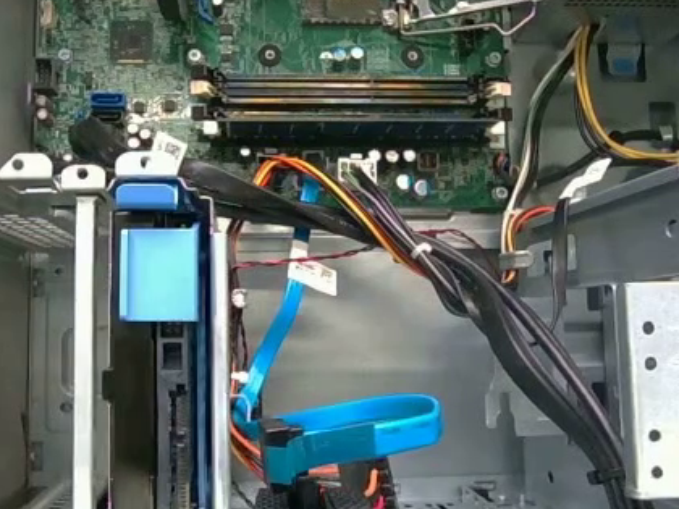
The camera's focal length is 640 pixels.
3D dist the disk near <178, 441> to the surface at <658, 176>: 174 millimeters
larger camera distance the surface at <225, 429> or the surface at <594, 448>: the surface at <594, 448>
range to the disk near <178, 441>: 176 millimeters
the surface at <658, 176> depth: 221 millimeters
